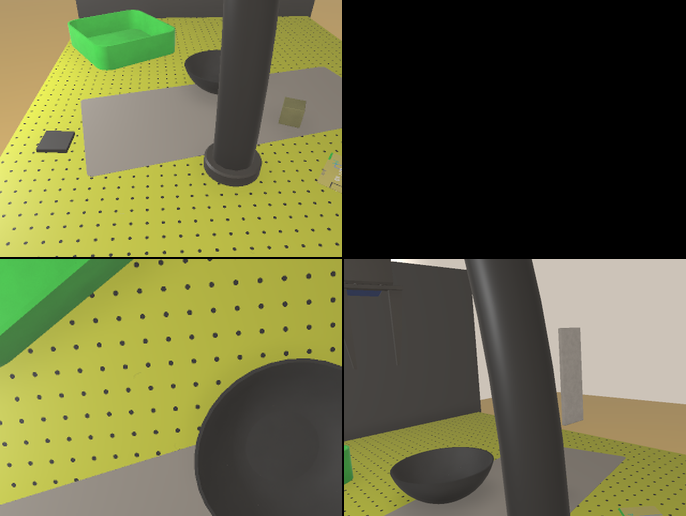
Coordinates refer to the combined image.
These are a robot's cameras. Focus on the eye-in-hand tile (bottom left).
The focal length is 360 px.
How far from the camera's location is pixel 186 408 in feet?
1.13

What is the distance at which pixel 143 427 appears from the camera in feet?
1.15

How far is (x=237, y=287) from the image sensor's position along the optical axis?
0.33 m

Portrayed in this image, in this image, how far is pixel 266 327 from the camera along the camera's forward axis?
33.2cm

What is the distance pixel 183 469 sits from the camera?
351 mm
